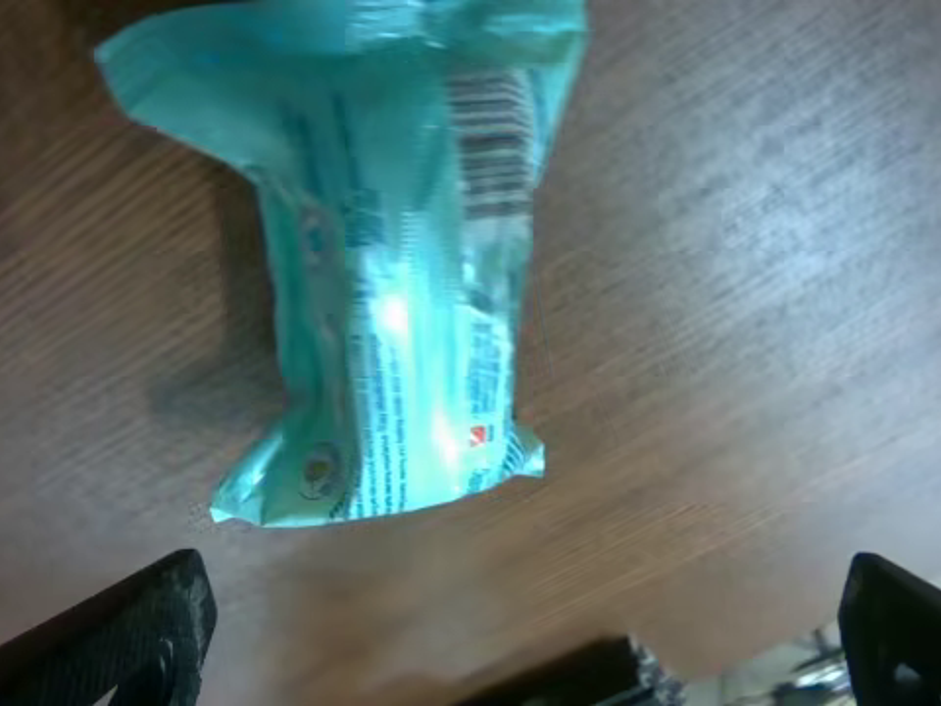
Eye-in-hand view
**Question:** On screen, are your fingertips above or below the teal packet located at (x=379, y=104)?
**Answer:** below

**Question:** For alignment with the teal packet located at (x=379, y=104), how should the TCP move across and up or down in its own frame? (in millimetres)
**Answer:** left 25, up 65

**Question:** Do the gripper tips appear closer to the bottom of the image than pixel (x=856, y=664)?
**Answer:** no

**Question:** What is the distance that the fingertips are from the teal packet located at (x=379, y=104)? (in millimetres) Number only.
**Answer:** 80

